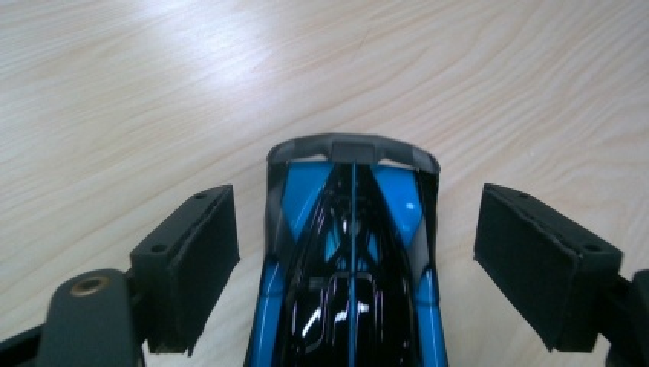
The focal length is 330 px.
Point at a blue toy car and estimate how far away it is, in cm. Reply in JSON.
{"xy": [348, 309], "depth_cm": 10.3}
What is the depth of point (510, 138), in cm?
18.6
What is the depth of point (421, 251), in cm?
11.9
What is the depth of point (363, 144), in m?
0.138
